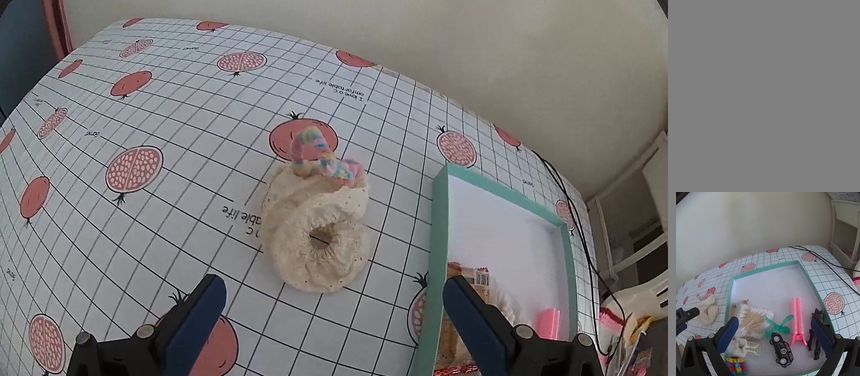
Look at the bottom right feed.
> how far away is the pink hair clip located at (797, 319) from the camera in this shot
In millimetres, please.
152 millimetres
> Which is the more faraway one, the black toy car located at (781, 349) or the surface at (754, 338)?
the surface at (754, 338)
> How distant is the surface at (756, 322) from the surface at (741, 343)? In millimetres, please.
51 millimetres
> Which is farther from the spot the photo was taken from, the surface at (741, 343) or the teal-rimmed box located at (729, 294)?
the teal-rimmed box located at (729, 294)
